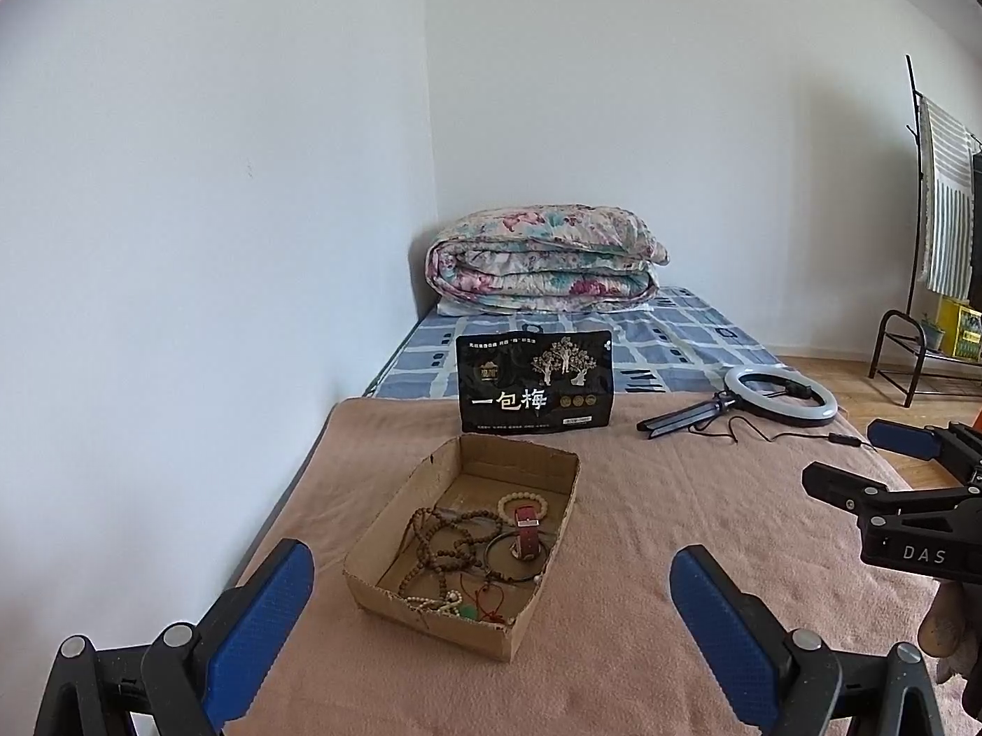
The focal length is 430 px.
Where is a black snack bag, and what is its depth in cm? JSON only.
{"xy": [534, 392], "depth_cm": 64.2}
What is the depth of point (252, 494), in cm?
49.2
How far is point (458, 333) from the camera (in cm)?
117.8
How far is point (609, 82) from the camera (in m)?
1.271
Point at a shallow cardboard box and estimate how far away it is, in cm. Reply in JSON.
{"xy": [375, 569], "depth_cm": 40.8}
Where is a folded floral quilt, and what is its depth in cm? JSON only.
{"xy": [543, 269], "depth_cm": 124.4}
